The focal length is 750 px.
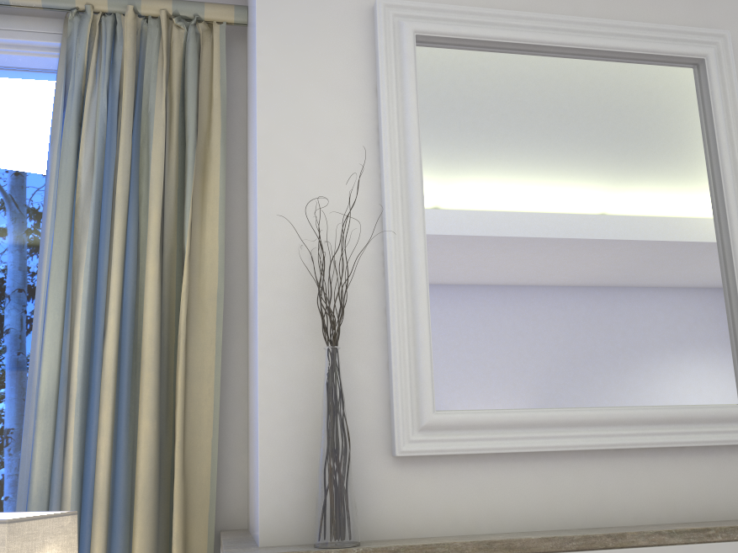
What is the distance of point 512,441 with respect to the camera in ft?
4.63

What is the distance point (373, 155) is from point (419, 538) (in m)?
0.75

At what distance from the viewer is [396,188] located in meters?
1.49

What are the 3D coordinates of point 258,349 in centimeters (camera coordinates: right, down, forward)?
(-20, 14, 138)

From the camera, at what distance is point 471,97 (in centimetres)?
159

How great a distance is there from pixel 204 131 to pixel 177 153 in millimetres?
87

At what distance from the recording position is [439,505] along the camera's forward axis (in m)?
1.38

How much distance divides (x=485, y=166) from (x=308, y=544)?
0.83 meters

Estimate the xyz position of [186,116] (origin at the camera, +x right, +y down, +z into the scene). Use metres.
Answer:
(-0.43, -0.38, 1.78)

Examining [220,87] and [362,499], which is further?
[220,87]

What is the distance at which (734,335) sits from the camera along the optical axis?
159 centimetres

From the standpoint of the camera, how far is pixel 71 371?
1.58m

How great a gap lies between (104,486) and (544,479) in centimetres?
89

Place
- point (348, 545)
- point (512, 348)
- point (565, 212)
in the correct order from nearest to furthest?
point (348, 545) < point (512, 348) < point (565, 212)

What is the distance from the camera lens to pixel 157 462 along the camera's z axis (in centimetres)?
158

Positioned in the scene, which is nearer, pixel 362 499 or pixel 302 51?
pixel 362 499

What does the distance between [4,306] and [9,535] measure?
73 cm

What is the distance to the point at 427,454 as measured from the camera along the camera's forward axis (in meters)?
1.37

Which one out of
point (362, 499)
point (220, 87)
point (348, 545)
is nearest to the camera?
point (348, 545)

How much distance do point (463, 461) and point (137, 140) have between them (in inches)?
41.8

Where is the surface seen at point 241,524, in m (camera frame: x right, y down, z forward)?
(-0.29, 0.56, 1.66)

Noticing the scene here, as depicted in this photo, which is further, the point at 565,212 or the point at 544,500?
the point at 565,212

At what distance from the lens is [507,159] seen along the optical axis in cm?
157
